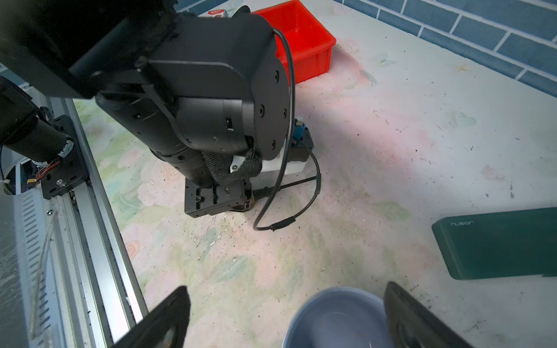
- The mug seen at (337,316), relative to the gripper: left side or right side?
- right
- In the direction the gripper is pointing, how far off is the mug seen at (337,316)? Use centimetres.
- roughly 7.0 centimetres
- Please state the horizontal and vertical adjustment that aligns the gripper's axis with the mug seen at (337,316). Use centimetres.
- 6.4 centimetres to the right, then 14.0 centimetres down
